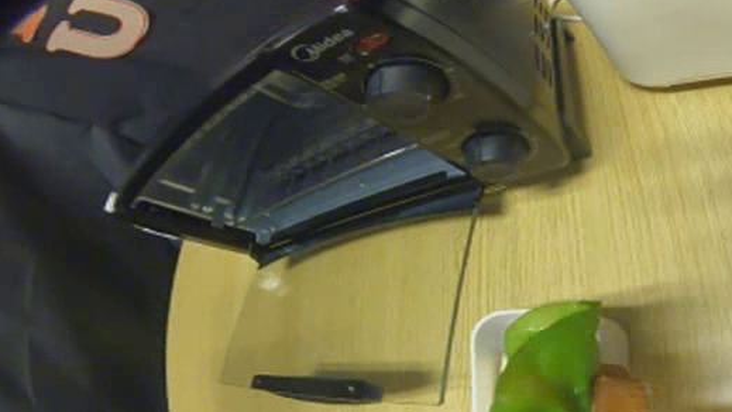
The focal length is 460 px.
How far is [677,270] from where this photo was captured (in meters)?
0.20

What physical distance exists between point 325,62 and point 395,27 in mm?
36

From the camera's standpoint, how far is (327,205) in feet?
1.32

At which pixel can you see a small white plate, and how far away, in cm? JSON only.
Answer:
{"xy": [485, 359], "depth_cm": 21.6}

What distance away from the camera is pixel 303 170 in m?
0.45

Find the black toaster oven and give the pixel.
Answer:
(366, 133)

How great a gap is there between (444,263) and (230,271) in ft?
1.32

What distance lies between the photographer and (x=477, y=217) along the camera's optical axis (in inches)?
12.61

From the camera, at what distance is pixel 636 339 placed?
204 millimetres

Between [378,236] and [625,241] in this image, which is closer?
[625,241]

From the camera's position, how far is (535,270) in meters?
0.27

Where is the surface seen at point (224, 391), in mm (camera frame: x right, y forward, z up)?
(-215, 569, -260)

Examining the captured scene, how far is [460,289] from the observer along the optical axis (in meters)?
0.31

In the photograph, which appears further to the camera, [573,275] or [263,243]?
[263,243]

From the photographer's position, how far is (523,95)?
216 millimetres

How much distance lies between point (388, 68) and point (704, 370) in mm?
227

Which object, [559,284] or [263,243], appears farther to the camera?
[263,243]

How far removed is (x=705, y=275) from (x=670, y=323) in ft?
0.12

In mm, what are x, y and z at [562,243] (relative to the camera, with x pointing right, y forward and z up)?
(119, 262, -25)
